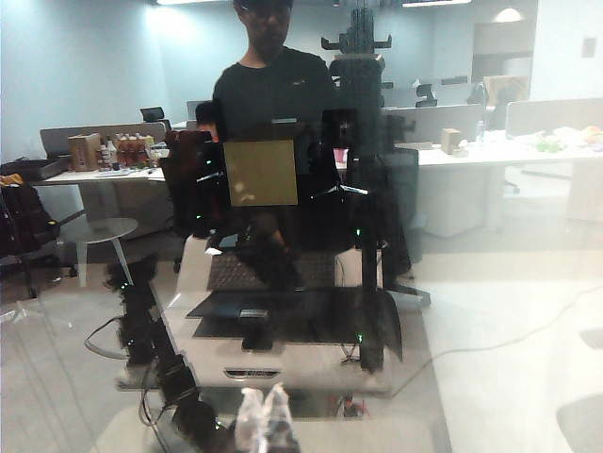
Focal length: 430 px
The direct distance between the spot at (194,285) and the dark-shirted person at (272,81) works out to 2.5 feet.
The straight-line distance between the spot at (346,278) and the spot at (315,362) is 1.3 feet.
The dark-shirted person at (272,81) lies at roughly 5.0 feet from the camera.
From the viewpoint of this photo, the spot at (327,261) is 5.0 feet away.
Measured from the camera, the farther of the spot at (315,362) and the spot at (346,278) is the spot at (346,278).
